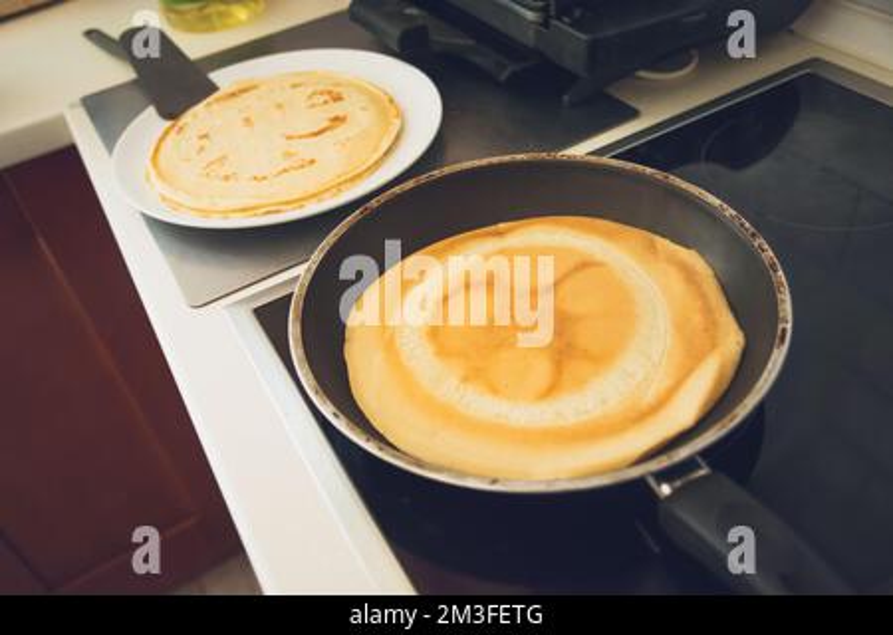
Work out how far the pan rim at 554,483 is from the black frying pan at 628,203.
around 22.5cm
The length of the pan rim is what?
around 22.8cm
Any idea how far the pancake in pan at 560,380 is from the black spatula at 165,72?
around 49.1cm
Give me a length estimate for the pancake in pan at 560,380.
around 20.2cm
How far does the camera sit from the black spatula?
around 94.9cm
